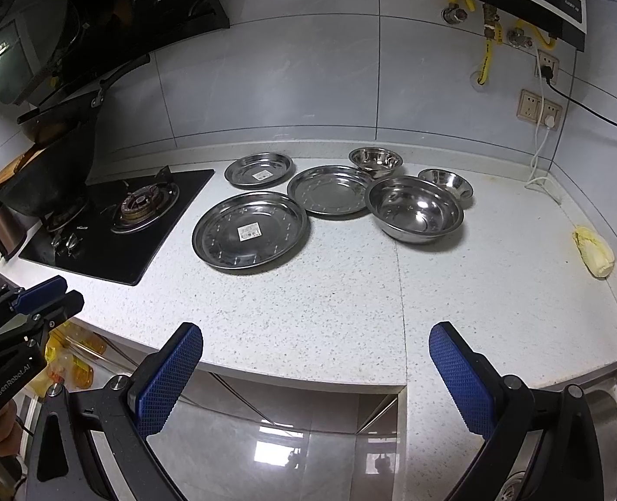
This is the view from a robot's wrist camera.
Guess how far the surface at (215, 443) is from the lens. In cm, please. 87.4 centimetres
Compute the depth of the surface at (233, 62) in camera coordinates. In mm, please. 542 millimetres
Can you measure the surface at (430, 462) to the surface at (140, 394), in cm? 29.4 centimetres
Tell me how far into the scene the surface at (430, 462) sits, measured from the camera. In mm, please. 198 millimetres
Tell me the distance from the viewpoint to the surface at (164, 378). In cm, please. 7.4 centimetres
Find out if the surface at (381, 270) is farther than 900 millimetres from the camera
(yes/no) no
